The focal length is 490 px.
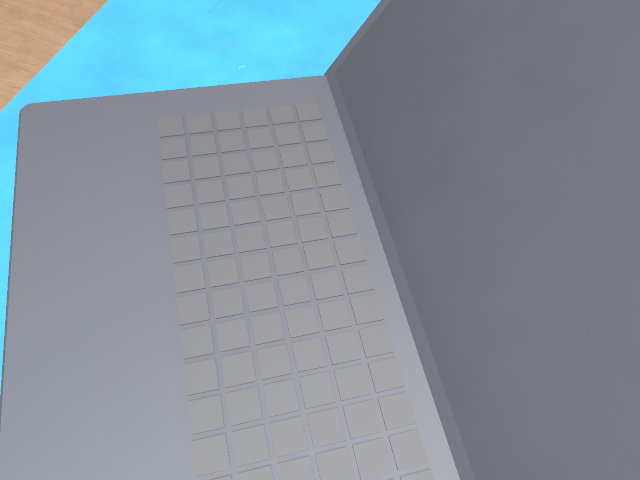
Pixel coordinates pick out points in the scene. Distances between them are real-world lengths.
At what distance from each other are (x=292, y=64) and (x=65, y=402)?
28.4 centimetres

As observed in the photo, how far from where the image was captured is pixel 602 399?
0.194m

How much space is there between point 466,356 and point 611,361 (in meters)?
0.068

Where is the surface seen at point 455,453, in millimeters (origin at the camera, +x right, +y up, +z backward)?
(67, -106, -246)

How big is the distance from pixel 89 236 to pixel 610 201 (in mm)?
267

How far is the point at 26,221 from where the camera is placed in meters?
0.289

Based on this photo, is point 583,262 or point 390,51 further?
point 390,51

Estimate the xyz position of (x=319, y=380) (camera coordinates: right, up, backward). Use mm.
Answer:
(0, -74, -259)

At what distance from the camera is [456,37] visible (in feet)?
0.895

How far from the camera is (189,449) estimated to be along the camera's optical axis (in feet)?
0.781

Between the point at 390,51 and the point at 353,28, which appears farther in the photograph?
the point at 353,28

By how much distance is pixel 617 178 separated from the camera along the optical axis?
19.8 centimetres

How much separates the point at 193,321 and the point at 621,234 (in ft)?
0.678

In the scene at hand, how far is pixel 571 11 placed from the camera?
0.221 m

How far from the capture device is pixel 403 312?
11.15 inches

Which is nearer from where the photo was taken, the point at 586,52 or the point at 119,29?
the point at 586,52

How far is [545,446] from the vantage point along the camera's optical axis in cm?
21.0

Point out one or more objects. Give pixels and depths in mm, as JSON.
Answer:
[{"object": "laptop", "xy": [341, 262], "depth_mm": 294}]
